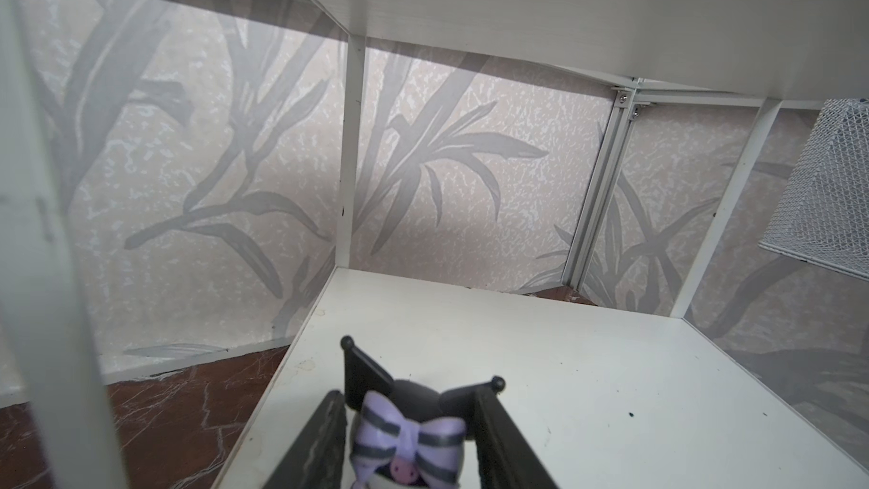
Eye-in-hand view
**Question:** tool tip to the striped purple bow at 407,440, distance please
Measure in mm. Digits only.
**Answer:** 9

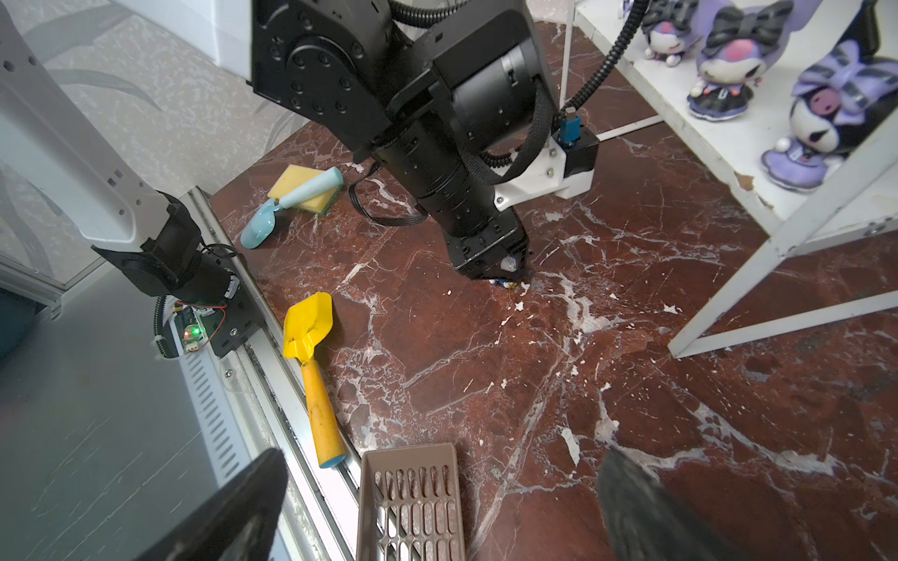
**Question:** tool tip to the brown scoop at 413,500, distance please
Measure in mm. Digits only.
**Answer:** 228

